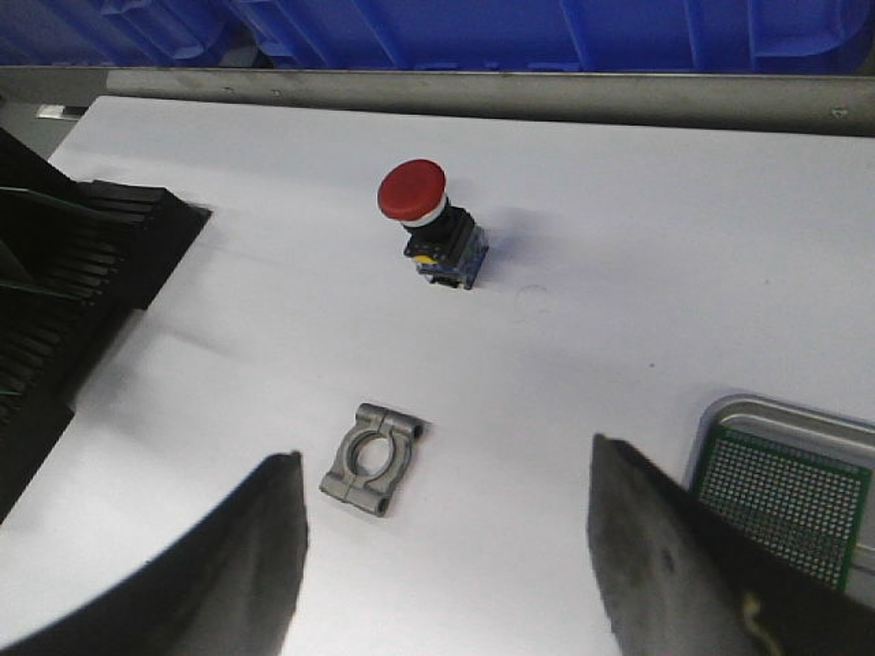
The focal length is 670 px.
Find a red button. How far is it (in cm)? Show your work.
Position in the image: (412, 190)
Edges: (381, 210), (442, 169)
Apparent size = √((442 - 381)² + (210 - 169)²) = 73 px
True size ≈ 3.8 cm
Depth = focal length × true size / apparent size = 670 × 3.8 / 73 = 34.9 cm
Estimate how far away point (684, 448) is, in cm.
30.6
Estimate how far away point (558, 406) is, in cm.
33.8
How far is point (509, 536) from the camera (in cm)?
31.5
